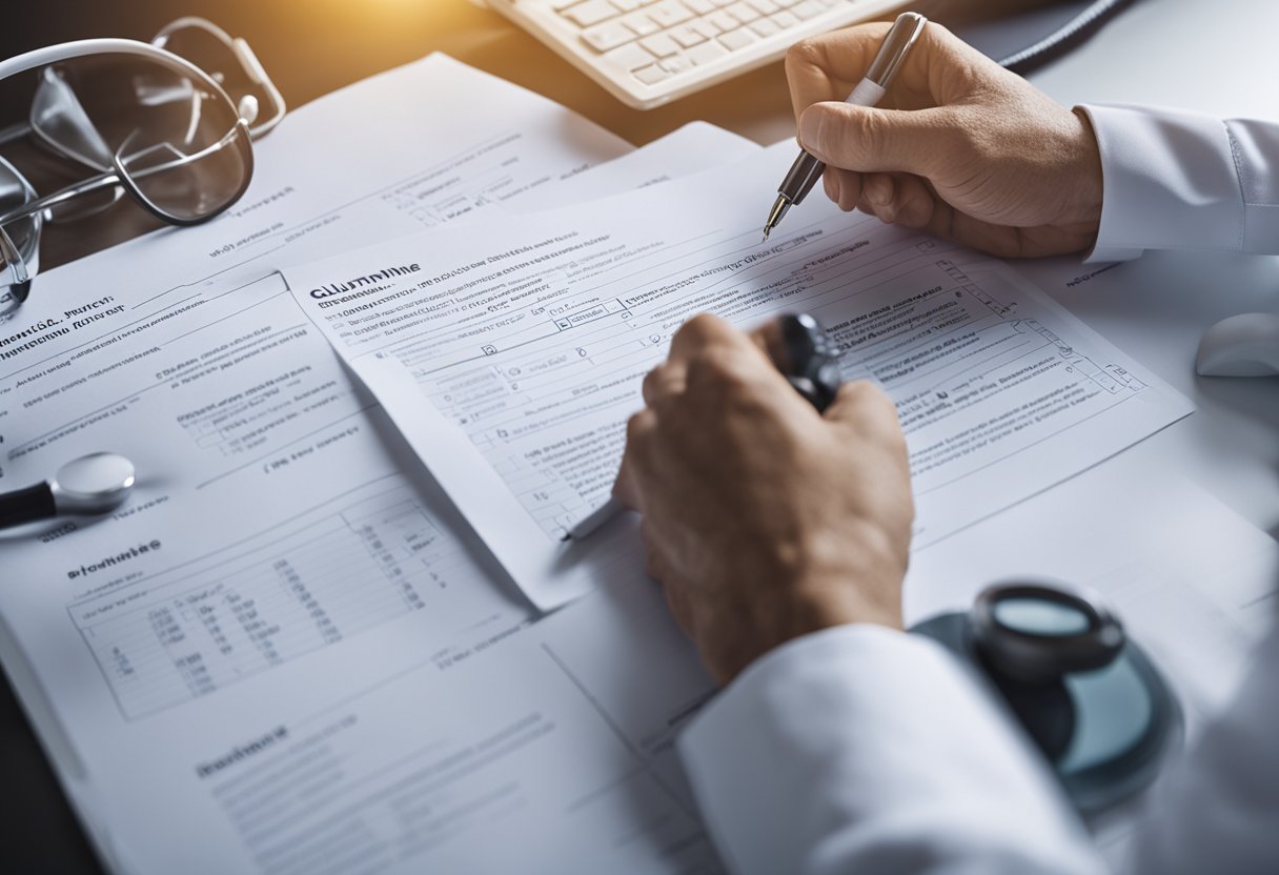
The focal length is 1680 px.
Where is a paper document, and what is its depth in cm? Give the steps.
Pixel: (611, 309)
Endpoints: (311, 317), (1188, 406)
Size in pixels = √((1188 - 311)² + (406 - 317)²) = 882 px
Actual size ≈ 29.8 cm
Distance = focal length · actual size / size in pixels = 1680 · 29.8 / 882 = 56.8 cm
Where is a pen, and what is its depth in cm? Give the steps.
Pixel: (798, 370)
Endpoints: (561, 538), (829, 337)
Size in pixels = √((829 - 561)² + (538 - 337)²) = 335 px
Actual size ≈ 9.9 cm
Distance = focal length · actual size / size in pixels = 1680 · 9.9 / 335 = 49.6 cm
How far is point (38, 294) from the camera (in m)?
0.603
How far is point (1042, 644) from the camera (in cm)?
42.9
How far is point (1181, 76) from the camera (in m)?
0.698
